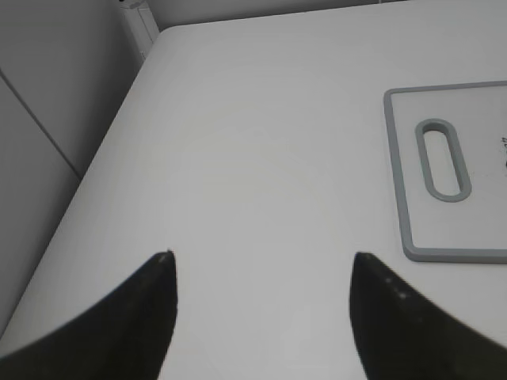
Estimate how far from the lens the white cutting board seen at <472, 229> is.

344mm

